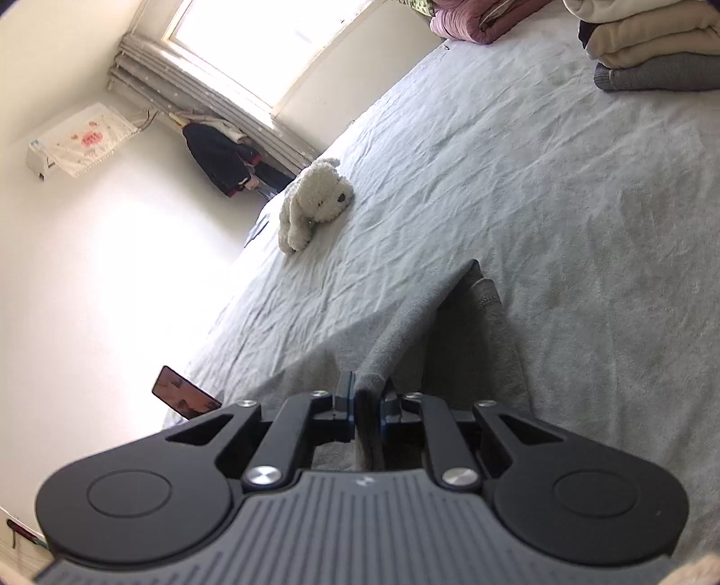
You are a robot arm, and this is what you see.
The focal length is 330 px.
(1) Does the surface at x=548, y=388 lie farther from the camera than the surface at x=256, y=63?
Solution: no
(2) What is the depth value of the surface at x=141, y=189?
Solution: I'd say 6.6 feet.
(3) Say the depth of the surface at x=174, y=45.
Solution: Roughly 6.5 feet from the viewpoint.
